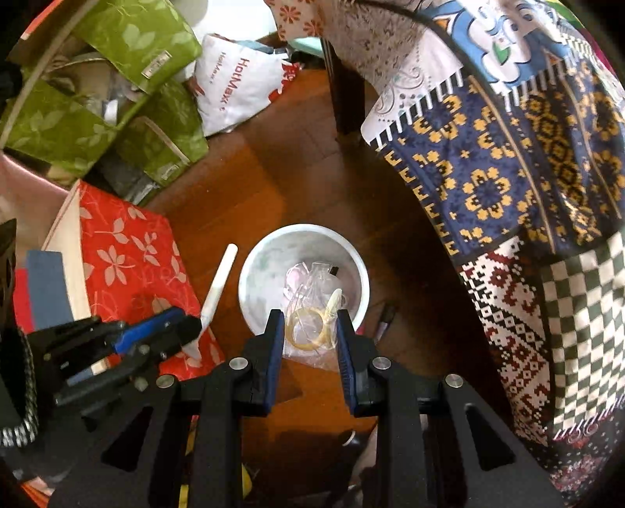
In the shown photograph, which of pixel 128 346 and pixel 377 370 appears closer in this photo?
pixel 377 370

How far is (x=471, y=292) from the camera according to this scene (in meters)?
0.18

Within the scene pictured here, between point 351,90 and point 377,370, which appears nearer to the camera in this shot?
point 377,370

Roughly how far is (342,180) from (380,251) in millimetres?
188

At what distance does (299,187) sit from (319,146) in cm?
12.8

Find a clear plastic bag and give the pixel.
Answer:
(313, 309)

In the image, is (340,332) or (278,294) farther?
(278,294)

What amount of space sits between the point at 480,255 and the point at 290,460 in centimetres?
63.3

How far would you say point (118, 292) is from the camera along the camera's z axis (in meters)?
0.33

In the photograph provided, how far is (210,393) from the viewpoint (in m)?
0.06

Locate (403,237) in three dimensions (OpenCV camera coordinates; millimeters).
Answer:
(215, -46, 495)

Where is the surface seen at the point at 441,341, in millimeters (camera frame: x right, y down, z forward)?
(297, 181, 439)

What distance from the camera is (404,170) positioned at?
0.17 m

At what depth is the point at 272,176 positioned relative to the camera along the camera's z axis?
22.95 inches

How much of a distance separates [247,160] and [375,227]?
0.38 meters

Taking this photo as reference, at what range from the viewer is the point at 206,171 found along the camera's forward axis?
63.2 cm

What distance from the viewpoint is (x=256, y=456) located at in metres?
0.48

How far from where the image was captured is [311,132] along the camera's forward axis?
1.910 feet
